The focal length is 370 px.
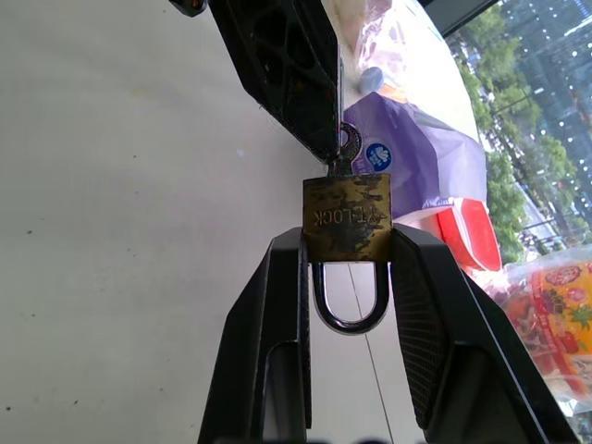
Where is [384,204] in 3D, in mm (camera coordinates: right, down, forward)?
(25, -4, 98)

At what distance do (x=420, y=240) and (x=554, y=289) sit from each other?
362 mm

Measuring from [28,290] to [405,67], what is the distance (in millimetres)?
478

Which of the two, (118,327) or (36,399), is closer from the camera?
(36,399)

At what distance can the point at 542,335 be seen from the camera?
1.168 ft

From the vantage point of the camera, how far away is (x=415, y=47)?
0.474 meters

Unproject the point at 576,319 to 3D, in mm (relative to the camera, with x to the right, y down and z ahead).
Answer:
(271, 94, 343)

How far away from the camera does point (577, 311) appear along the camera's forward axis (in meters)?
0.343

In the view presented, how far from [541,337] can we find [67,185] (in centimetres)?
42.0

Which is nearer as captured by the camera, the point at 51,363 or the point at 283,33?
the point at 283,33

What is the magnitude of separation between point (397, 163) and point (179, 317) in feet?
0.730

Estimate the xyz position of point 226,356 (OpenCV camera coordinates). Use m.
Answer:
(-0.011, 0.023, 0.061)

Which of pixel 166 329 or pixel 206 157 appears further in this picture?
pixel 206 157

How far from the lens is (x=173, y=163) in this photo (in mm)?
225

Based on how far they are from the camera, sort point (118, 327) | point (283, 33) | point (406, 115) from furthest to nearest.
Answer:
point (406, 115) > point (118, 327) > point (283, 33)

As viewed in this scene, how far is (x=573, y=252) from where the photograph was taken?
390mm

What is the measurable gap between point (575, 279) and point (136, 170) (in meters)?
0.398

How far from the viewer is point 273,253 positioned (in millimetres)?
82

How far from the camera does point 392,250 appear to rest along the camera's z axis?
9.4cm

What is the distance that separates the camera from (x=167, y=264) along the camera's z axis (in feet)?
0.635

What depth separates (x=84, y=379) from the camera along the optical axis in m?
0.146

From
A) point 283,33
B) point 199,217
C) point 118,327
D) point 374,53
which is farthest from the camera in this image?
point 374,53
